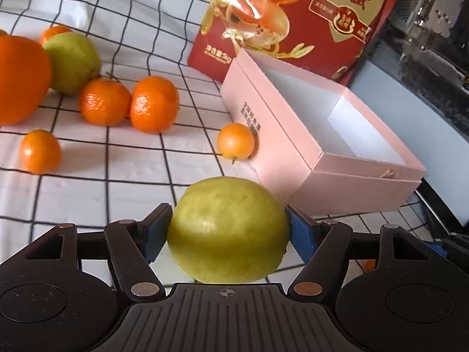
<question>In a depth map coloured red for near and blue for far, would the green citrus fruit at pixel (228, 229) be bluer than the small kumquat at pixel (235, 141)?</question>
<answer>No.</answer>
<question>If the items were numbered upward starting from the bottom of the picture, which of the green citrus fruit at pixel (228, 229) or the small kumquat at pixel (235, 141) gets the smaller number?</question>
<answer>The green citrus fruit.</answer>
